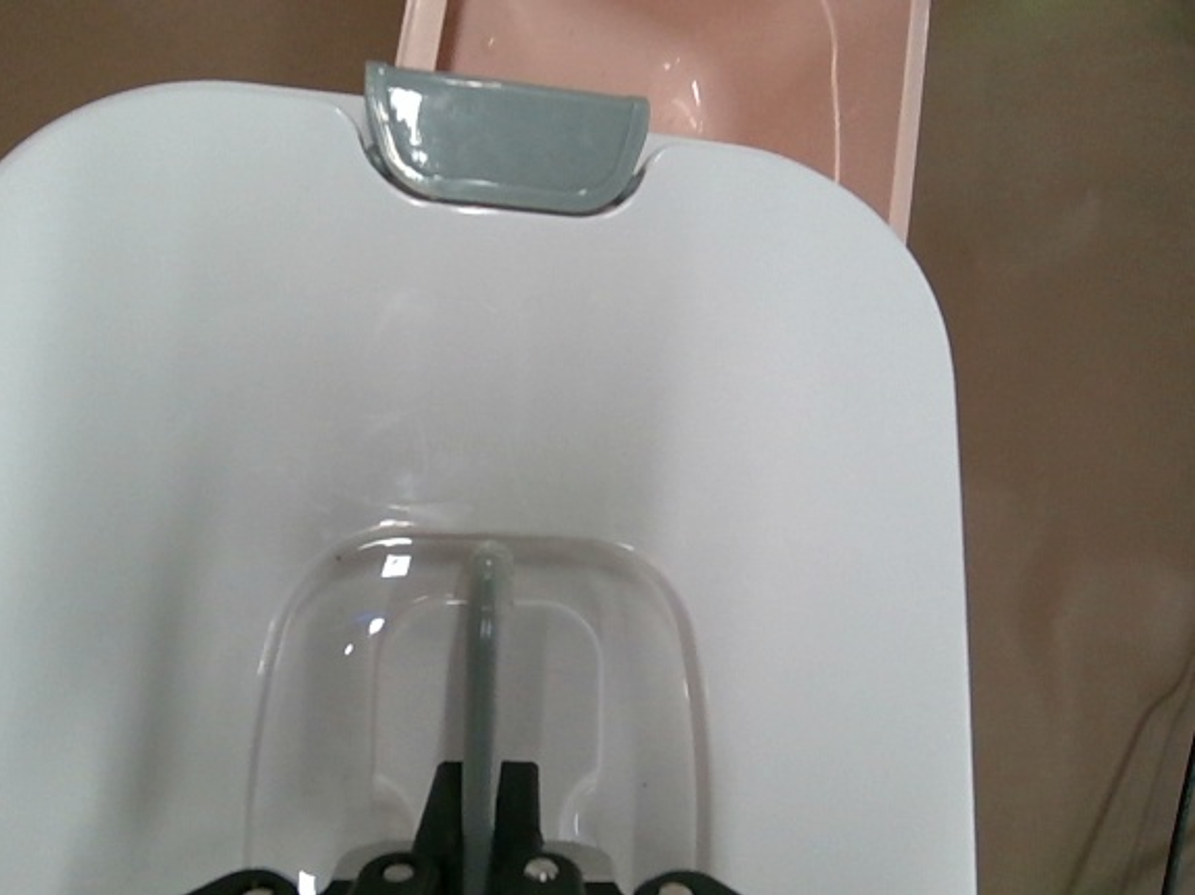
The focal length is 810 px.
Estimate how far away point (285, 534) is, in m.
0.18
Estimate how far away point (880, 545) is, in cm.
18.5
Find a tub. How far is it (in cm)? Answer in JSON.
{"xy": [699, 82], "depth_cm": 45.3}
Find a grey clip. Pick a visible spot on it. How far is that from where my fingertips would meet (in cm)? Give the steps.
Where the fingertips would meet: pixel (485, 811), depth ~ 16.4 cm
Grey clip: pixel (508, 136), depth ~ 17.7 cm
Forward = object depth - fingertip depth = 17.7 - 16.4 = 1.3 cm
Right of the fingertips ~ 0.4 cm
Down from the fingertips ~ -14.4 cm
Total distance = sqrt(forward**2 + right**2 + down**2) = sqrt(1.3**2 + 0.4**2 + (-14.4)**2) = 14.5 cm
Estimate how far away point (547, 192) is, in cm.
18.0
